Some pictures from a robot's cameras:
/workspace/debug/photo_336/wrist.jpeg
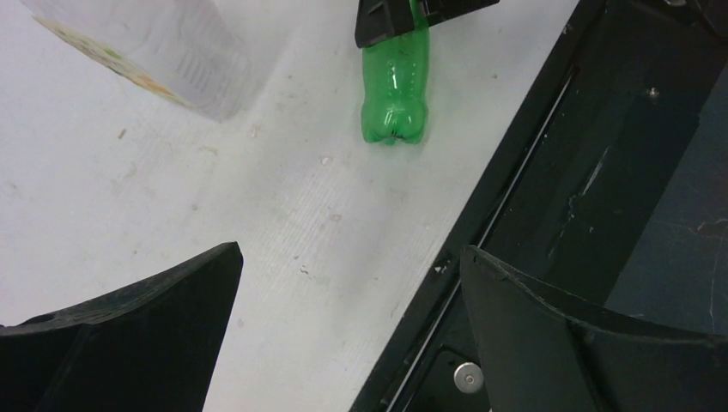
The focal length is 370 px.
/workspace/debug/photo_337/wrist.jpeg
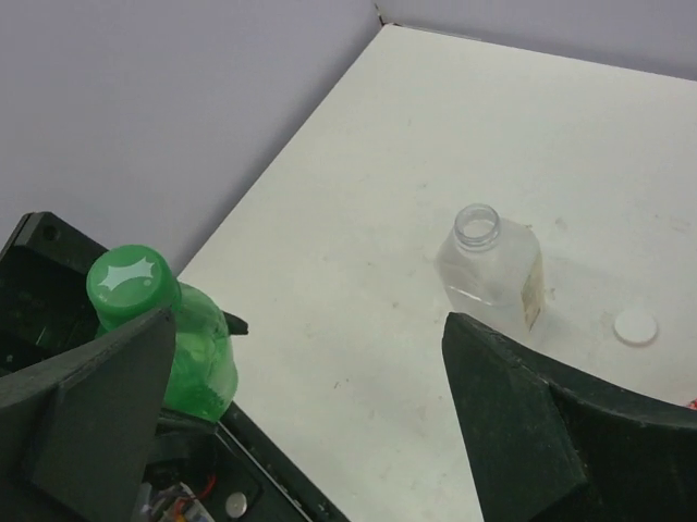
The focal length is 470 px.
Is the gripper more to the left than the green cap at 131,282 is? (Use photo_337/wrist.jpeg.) no
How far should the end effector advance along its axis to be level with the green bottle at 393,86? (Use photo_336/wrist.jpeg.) 212 mm
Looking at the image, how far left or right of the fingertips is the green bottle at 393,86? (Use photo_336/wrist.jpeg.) 31 mm right
